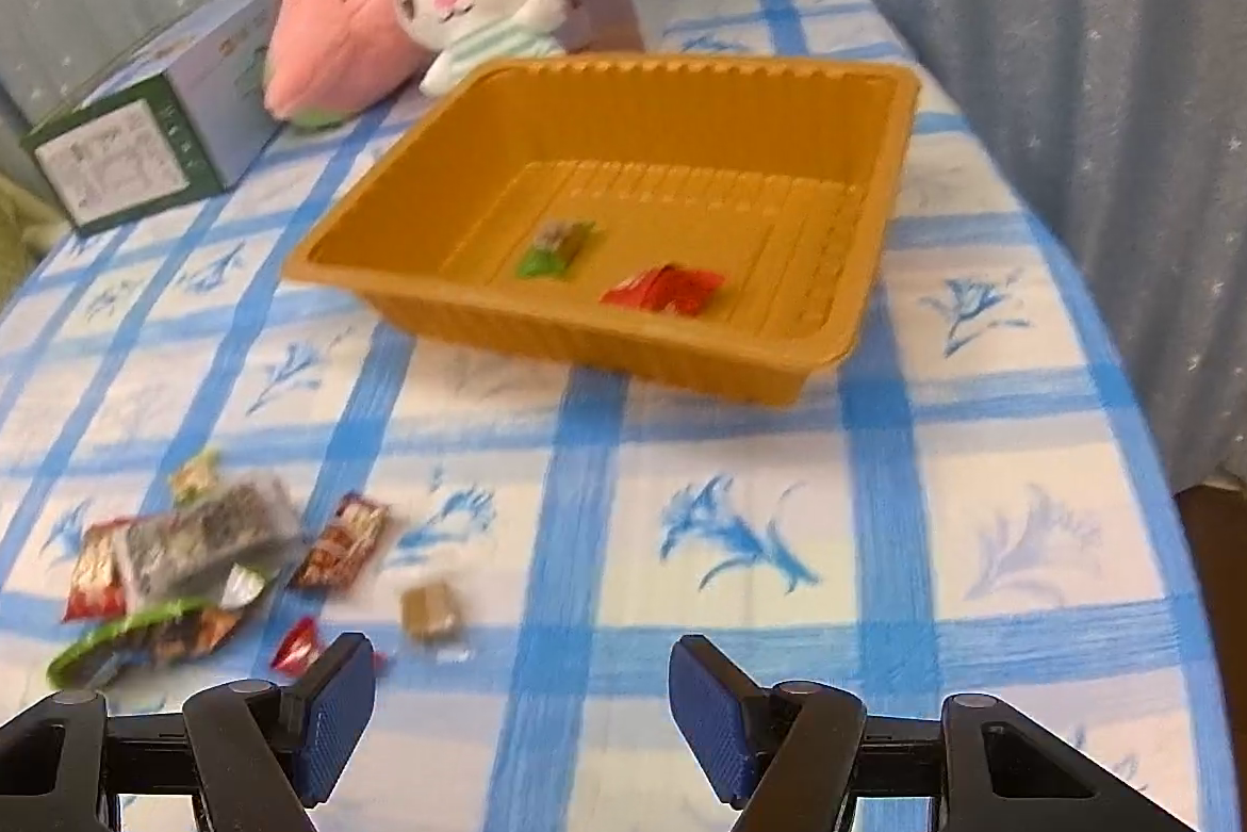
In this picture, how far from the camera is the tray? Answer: 0.367 metres, roughly.
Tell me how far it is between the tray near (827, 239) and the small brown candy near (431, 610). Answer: Close to 0.260 metres.
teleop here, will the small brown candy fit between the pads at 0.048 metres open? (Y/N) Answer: Y
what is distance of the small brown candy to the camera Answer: Depth: 0.295 metres.
